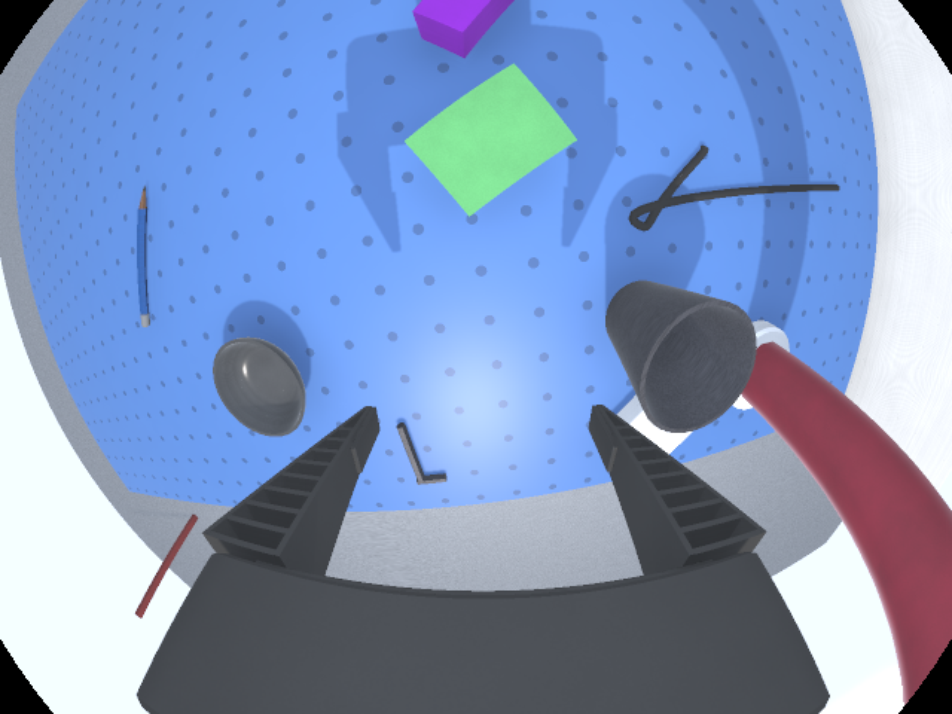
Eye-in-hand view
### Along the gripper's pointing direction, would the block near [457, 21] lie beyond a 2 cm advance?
yes

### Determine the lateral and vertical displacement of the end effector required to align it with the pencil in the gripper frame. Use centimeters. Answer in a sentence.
The horizontal and vertical correction to target the pencil is 32.5 cm left and 9.5 cm up.

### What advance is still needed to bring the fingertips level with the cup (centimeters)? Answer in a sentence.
Counting only the direction the gripper points, the cup is ahead of the jaw tips by 6.8 cm.

